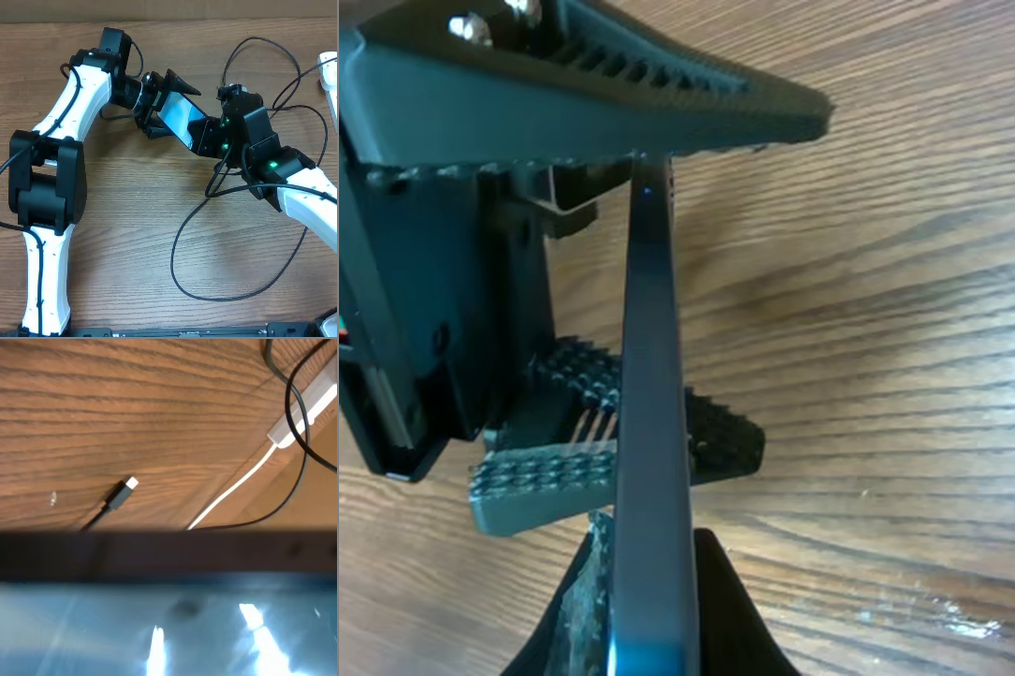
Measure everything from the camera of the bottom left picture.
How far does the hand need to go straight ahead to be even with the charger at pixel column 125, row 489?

approximately 140 mm

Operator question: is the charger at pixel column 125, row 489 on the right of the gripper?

no

